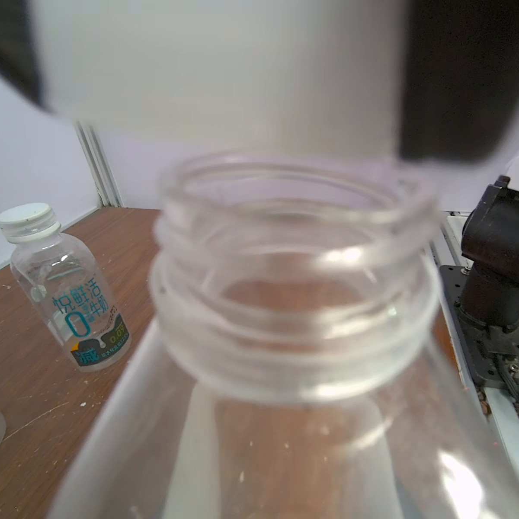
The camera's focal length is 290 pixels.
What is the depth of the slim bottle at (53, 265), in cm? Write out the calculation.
True size ≈ 16.6 cm
Opposite edges: (20, 206), (109, 365)
Size in pixels = √((109 - 20)² + (365 - 206)²) = 182 px
Depth = focal length × true size / size in pixels = 290 × 16.6 / 182 = 26.5 cm
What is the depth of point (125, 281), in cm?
44.8
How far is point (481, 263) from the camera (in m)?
0.291
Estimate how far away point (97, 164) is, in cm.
63.5
